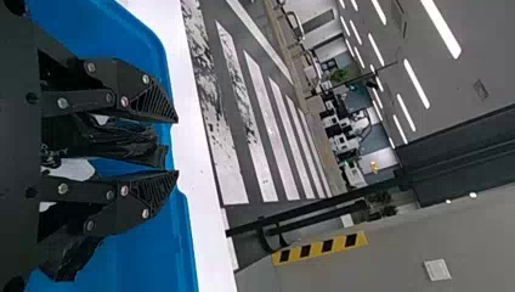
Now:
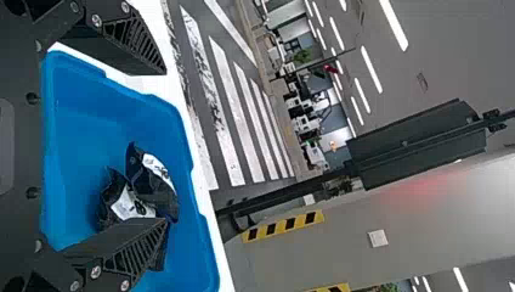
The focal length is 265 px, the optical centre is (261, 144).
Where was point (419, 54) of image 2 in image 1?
[474, 60]
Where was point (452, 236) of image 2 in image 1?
out of view
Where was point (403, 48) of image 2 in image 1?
[455, 55]
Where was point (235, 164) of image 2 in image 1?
[267, 179]
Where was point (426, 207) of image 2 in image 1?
[502, 234]
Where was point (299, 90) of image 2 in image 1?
[336, 109]
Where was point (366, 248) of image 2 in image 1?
[421, 281]
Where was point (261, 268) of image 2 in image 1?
out of view
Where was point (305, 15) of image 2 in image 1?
[342, 35]
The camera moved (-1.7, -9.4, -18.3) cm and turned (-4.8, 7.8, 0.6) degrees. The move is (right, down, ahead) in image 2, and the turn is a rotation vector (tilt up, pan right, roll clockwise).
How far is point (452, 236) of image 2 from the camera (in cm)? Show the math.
Match in image 1: out of view, so can't triangulate
Depth by eye ≈ 203.3 cm
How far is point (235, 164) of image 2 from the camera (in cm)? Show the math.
Match in image 1: (267, 179)
Lens distortion: small
Without the rotation = (267, 179) rotated by (4.8, -7.8, -0.6) degrees = (231, 157)
Disparity in y = 157 - 164 = -7 px, too small to triangulate
Depth by eye ≈ 303.2 cm
